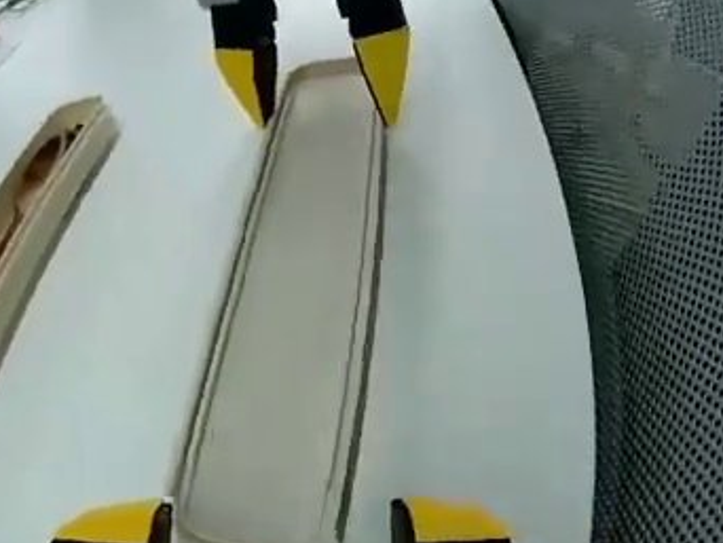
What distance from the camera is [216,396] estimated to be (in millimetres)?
142

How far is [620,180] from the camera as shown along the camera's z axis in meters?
0.18

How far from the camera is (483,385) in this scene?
0.451 ft

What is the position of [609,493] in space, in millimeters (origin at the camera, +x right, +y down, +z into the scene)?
(92, 76, 127)

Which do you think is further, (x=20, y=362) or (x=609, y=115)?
(x=609, y=115)

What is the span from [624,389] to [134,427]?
0.18m

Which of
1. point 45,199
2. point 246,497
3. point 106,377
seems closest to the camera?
point 246,497

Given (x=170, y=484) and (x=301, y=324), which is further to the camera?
(x=301, y=324)

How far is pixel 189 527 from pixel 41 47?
539 millimetres

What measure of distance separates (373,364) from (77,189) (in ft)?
0.60

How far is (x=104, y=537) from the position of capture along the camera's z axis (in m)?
0.07

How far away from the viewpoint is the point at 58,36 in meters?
0.38

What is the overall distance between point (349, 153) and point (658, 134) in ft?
0.47

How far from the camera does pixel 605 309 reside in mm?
172

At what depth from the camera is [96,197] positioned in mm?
204

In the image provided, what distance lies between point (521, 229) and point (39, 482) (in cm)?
21.4

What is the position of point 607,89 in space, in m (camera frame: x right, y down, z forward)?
(0.131, -0.094, 0.193)

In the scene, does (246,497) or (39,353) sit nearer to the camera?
(246,497)

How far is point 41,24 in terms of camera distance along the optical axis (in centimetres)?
44.5

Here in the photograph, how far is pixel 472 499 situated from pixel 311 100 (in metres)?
0.20

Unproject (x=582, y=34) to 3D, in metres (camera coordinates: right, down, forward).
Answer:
(0.134, -0.138, 0.212)

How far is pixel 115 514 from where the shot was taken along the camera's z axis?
0.08 m

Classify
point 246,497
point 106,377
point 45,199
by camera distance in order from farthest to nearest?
1. point 45,199
2. point 106,377
3. point 246,497
